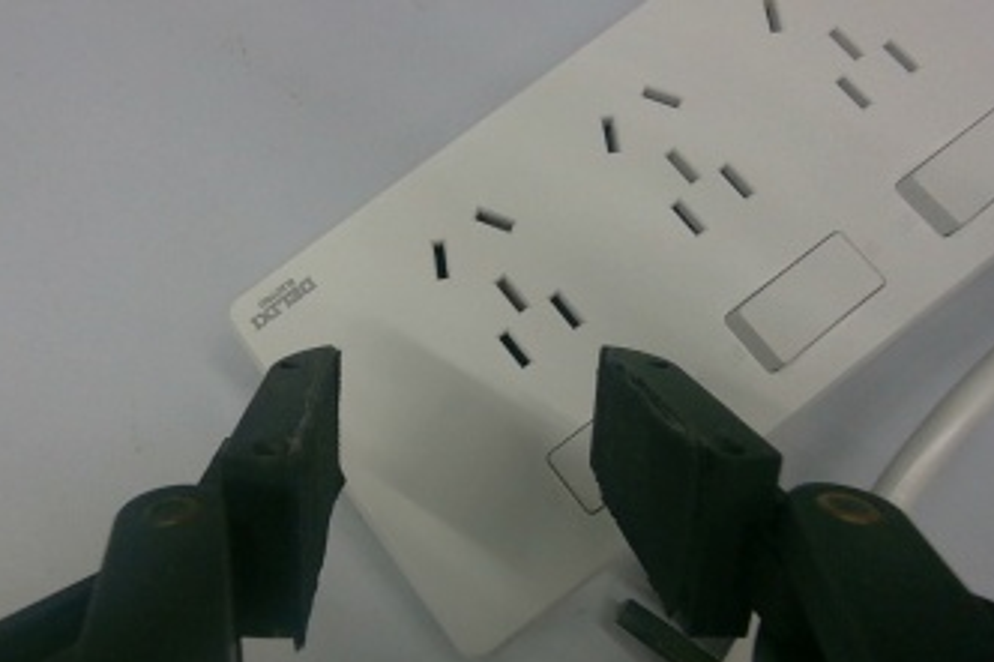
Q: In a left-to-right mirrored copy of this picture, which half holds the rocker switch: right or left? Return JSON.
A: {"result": "left"}
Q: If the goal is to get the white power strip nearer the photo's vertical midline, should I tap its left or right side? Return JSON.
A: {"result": "right"}
